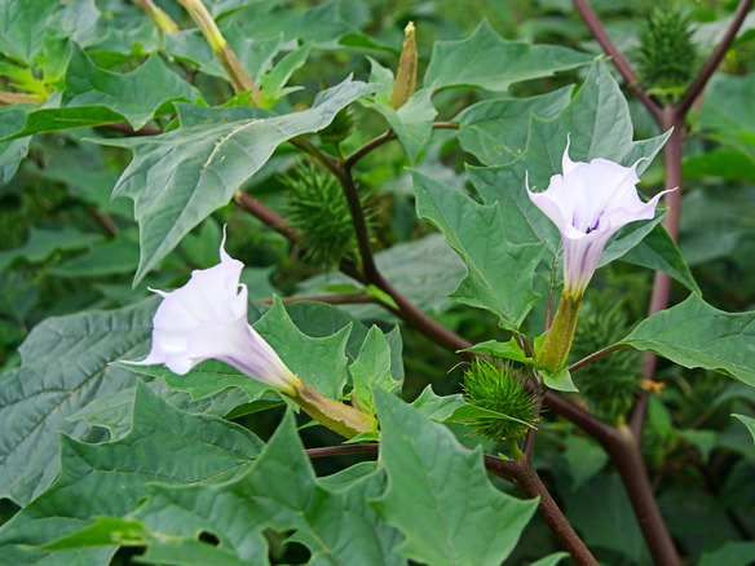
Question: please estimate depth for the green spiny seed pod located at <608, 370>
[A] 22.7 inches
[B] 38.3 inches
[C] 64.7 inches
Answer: [A] 22.7 inches

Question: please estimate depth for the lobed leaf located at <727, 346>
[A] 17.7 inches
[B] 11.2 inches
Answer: [A] 17.7 inches

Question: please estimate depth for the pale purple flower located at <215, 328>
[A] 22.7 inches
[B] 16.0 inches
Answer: [B] 16.0 inches

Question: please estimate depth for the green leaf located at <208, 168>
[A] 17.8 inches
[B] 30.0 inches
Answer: [A] 17.8 inches

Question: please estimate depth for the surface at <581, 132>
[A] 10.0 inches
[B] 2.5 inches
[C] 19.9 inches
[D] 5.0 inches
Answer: [C] 19.9 inches

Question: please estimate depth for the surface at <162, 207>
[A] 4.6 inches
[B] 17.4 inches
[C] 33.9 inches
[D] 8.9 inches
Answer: [B] 17.4 inches

